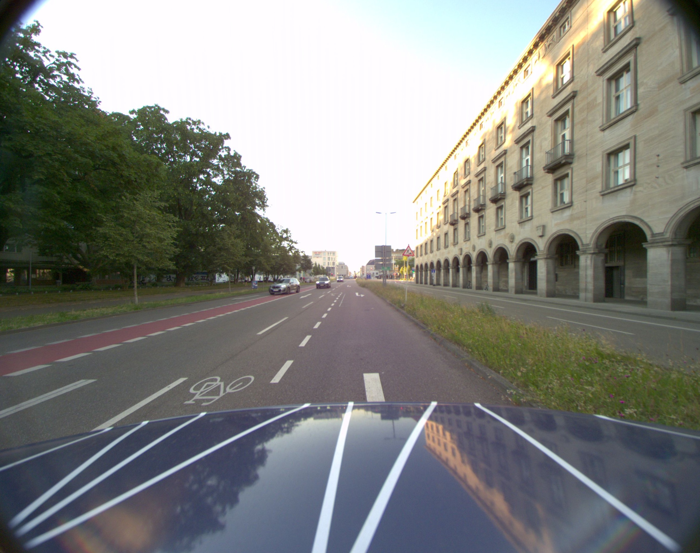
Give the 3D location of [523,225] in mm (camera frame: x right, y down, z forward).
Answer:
(14905, -4683, 21317)

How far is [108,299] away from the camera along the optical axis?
676 inches

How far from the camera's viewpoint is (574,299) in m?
17.5

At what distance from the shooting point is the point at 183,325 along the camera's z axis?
30.0ft

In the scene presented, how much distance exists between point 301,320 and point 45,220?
41.1ft

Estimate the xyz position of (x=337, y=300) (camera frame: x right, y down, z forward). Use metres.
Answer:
(-0.97, 1.50, 17.05)

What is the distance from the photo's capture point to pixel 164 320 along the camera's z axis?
10.5 meters

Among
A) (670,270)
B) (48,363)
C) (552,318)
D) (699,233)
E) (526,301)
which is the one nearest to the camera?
(48,363)

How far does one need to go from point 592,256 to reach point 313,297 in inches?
735

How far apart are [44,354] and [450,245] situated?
3955 centimetres

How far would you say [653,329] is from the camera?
851 centimetres

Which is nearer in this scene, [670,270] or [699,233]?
[670,270]

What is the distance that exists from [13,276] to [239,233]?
1796 inches

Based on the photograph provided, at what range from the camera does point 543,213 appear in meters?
19.0

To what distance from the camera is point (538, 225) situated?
19.5m

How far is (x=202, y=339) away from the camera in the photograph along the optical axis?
7.01 meters

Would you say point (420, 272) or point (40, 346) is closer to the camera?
point (40, 346)

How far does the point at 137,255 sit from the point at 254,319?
352 inches

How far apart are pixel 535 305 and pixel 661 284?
521cm

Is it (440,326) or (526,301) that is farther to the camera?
(526,301)

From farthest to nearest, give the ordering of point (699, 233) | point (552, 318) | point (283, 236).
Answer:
point (283, 236) → point (699, 233) → point (552, 318)

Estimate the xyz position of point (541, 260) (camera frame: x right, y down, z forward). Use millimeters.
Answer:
(14876, -1483, 19216)

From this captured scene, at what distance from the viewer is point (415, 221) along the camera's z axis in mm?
59337
